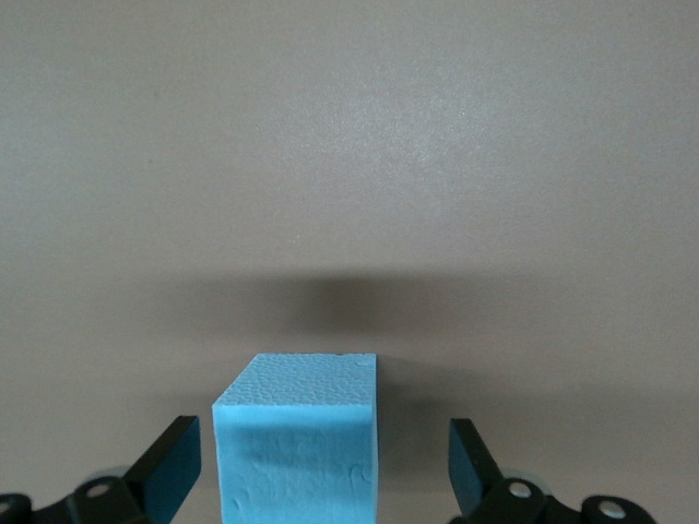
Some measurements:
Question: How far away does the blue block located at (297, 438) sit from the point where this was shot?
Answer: About 14.2 cm.

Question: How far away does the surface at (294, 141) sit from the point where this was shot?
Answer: About 18.8 cm.

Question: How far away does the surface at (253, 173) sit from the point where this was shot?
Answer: About 19.1 cm.

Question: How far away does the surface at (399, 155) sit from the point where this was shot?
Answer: About 18.6 cm.

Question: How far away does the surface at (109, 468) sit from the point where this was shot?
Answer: About 21.7 cm.

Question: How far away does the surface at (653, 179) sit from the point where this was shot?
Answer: About 18.1 cm.

